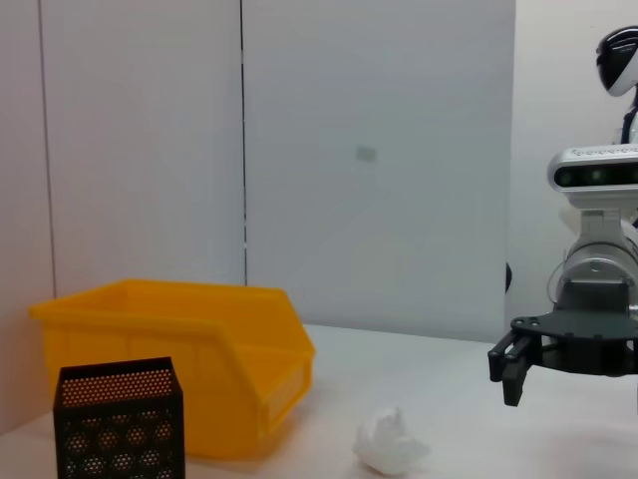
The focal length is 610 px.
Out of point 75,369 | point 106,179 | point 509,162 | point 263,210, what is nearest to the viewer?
point 75,369

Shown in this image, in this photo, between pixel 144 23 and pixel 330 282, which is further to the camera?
pixel 330 282

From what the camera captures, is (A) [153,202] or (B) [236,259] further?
(B) [236,259]

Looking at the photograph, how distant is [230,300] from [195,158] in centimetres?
30.4

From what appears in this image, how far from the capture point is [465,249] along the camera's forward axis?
87.9 centimetres

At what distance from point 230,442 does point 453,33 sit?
0.64 metres

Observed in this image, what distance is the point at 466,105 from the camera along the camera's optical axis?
0.86 meters

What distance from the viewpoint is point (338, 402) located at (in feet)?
2.05

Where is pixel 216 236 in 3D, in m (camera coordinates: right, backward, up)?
(-0.142, -0.902, 0.009)

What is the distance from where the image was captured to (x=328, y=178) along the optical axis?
3.039 feet

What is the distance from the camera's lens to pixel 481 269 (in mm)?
874

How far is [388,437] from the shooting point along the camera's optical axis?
490mm

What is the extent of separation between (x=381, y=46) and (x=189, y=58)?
27.3 centimetres

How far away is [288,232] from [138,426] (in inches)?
24.17

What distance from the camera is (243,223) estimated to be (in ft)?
3.20

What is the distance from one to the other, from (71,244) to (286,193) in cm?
39.0

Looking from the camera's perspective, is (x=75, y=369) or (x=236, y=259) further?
(x=236, y=259)

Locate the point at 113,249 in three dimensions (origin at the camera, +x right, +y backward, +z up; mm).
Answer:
(-225, -690, -9)

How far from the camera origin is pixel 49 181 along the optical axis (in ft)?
1.97

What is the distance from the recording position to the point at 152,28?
748mm

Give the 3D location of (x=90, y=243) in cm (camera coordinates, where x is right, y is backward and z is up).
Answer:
(-23.8, -65.6, -0.2)

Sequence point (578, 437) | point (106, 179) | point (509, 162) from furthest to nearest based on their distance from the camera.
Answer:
point (509, 162) > point (106, 179) > point (578, 437)

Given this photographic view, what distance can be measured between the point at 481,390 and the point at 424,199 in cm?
32.0
